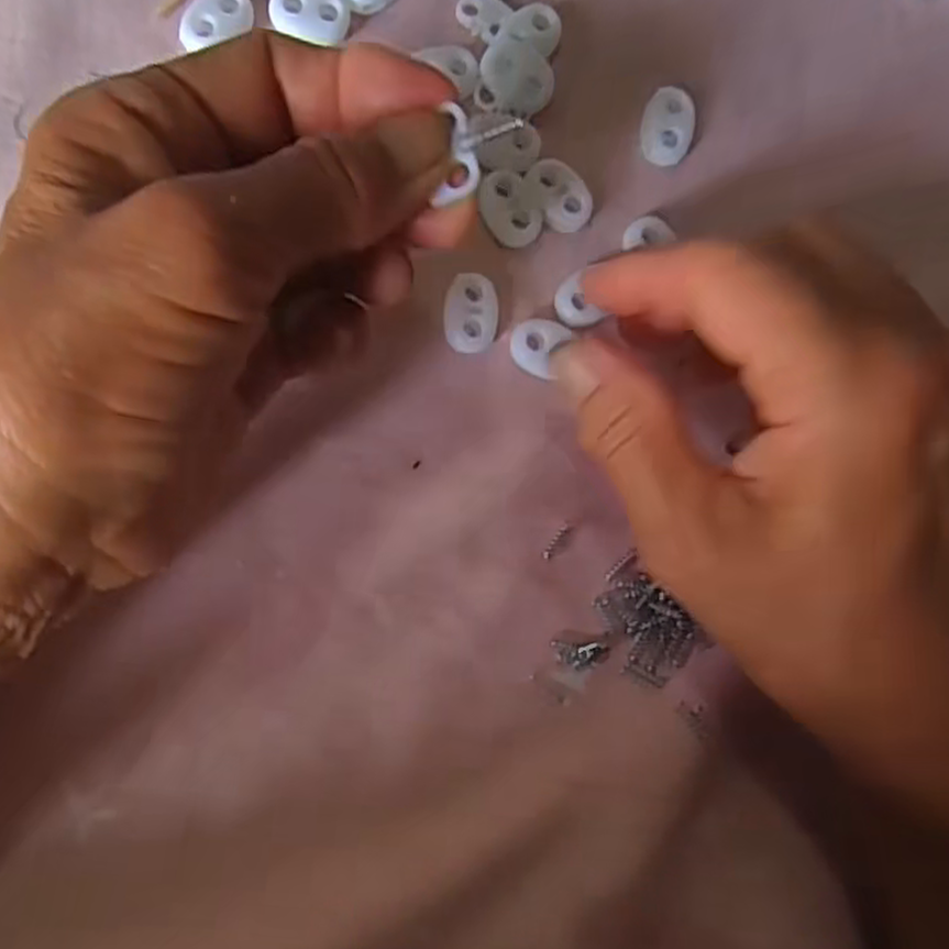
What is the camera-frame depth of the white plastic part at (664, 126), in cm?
23.6
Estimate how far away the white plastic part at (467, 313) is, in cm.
22.7
